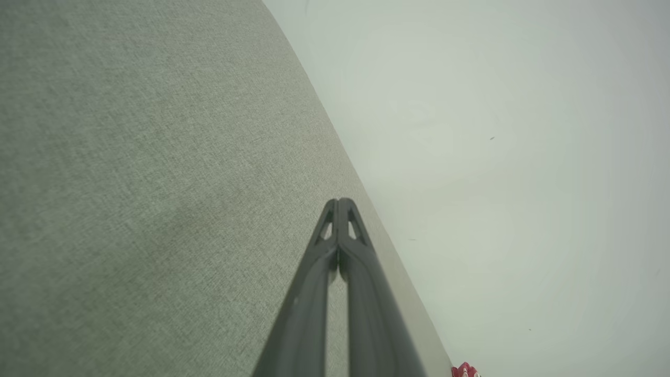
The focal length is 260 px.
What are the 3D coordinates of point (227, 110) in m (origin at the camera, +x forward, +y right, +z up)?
(0.226, -0.097, 0.081)

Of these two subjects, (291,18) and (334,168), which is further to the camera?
(291,18)

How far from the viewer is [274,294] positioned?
193 millimetres

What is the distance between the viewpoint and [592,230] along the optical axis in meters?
0.55

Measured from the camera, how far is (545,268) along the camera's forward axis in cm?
62.1

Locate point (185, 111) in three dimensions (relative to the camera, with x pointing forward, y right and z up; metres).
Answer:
(0.184, -0.112, 0.066)

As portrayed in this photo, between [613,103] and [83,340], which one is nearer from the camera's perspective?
[83,340]

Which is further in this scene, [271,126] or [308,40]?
[308,40]

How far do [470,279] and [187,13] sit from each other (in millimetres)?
779

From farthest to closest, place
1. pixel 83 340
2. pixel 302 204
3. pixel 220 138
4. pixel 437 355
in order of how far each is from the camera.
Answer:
1. pixel 437 355
2. pixel 302 204
3. pixel 220 138
4. pixel 83 340

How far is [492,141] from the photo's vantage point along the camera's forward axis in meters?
0.54

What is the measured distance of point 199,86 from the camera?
206 millimetres

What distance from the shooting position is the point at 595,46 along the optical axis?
433mm

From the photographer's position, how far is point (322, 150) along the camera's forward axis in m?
0.38

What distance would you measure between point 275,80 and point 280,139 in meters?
0.11

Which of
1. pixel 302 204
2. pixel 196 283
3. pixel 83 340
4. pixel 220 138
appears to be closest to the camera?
pixel 83 340

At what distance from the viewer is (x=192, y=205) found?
6.41 inches

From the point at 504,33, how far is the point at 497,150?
225 millimetres

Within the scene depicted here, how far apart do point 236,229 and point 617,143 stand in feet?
2.23

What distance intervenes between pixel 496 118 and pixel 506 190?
0.548ft

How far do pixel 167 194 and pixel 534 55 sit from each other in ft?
2.09

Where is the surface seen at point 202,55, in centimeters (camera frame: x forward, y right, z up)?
(22.6, -12.2, 13.4)

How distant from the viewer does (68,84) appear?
0.408ft
